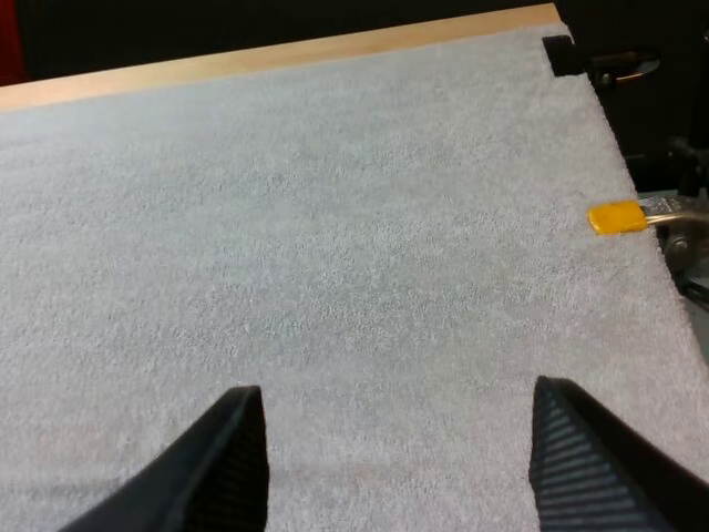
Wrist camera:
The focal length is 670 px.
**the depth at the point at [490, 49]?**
~64.8 cm

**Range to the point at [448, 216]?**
~48.9 cm

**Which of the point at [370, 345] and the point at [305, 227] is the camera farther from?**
The point at [305, 227]

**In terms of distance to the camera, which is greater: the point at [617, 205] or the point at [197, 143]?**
The point at [197, 143]

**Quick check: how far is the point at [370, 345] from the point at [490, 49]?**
~36.6 cm

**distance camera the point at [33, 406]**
~43.9 cm

